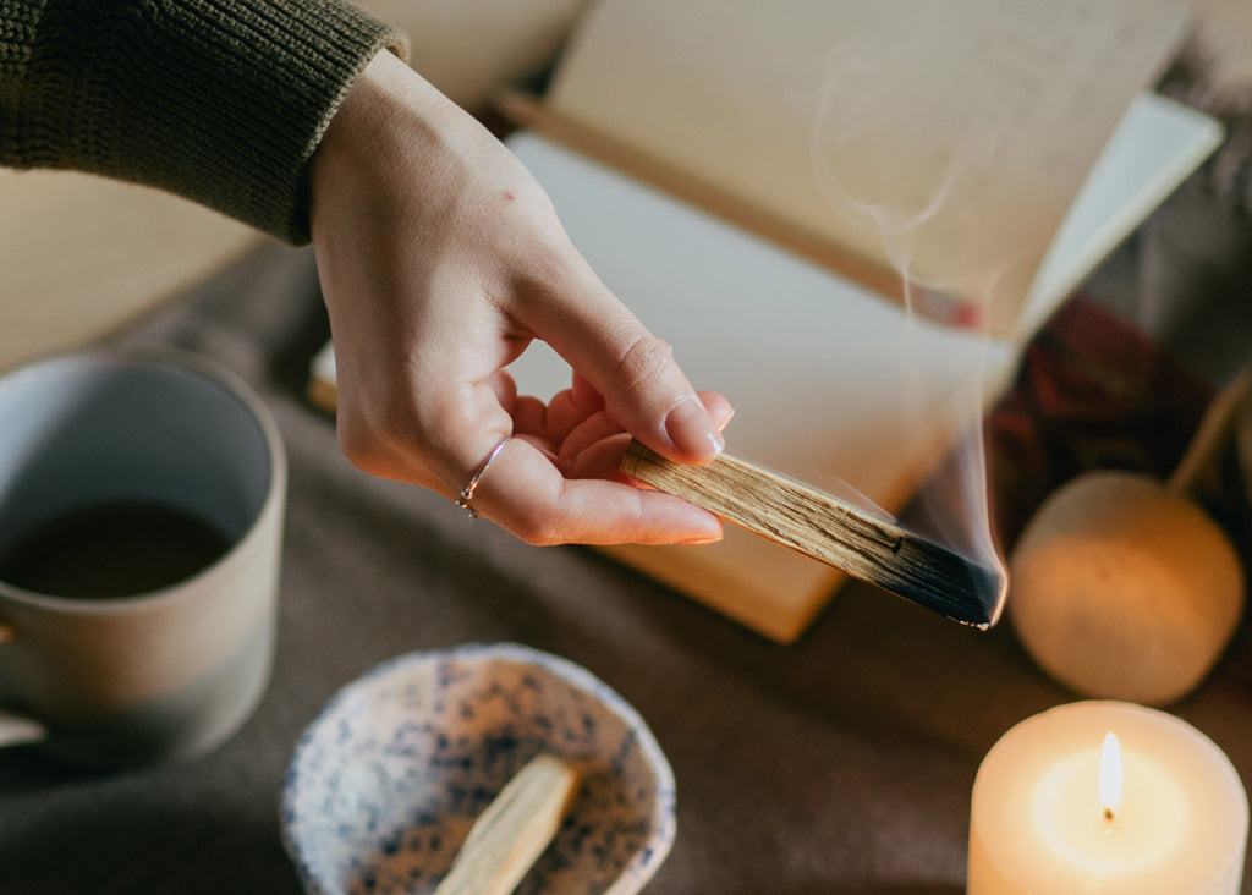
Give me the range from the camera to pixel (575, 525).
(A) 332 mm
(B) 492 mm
A
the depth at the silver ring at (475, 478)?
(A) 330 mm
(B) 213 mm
A
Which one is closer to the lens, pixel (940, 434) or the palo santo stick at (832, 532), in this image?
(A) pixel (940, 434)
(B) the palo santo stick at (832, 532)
B
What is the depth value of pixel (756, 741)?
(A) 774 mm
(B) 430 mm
B
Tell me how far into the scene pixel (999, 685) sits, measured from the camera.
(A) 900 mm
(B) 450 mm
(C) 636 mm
B
